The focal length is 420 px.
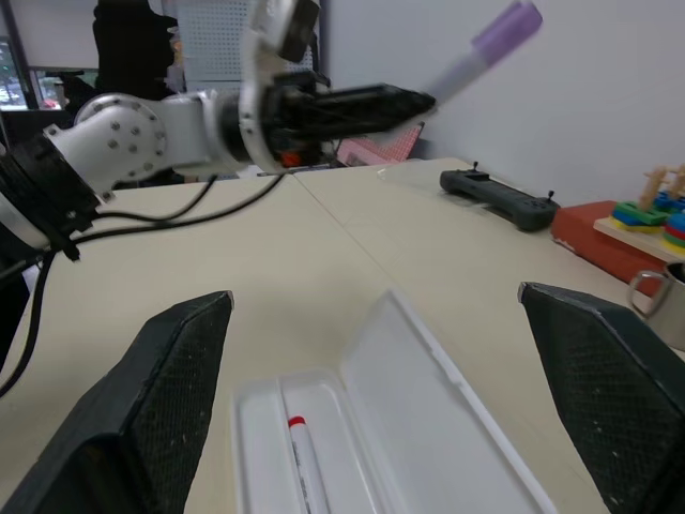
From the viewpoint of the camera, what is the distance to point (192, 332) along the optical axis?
77 millimetres

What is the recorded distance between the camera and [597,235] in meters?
0.570

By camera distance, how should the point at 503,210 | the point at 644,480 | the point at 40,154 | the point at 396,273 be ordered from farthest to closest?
the point at 503,210 > the point at 396,273 > the point at 40,154 > the point at 644,480

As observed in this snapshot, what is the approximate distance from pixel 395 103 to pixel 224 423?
0.261 meters

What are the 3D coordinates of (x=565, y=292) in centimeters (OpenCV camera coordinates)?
(4.8, 0.8, 8.9)

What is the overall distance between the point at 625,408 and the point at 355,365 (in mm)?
284

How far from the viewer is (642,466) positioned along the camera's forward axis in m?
0.062

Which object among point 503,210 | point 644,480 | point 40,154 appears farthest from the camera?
point 503,210

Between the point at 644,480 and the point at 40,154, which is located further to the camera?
the point at 40,154

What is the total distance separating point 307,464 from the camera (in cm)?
29.1

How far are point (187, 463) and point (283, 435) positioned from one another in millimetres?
262

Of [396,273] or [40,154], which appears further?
[396,273]

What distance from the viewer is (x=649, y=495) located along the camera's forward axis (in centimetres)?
6.2

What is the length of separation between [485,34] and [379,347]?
8.42 inches

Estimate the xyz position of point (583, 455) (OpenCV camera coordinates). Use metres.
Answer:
(0.045, 0.036, 0.076)

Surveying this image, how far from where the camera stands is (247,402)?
34.3 cm

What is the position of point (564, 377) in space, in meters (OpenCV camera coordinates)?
(0.045, 0.024, 0.083)

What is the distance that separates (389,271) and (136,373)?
490 millimetres

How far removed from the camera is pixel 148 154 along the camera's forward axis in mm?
281

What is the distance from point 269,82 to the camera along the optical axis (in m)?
0.276

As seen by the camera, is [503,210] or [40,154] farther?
[503,210]

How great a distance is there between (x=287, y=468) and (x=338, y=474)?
0.117 feet

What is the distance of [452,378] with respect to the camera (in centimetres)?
24.7
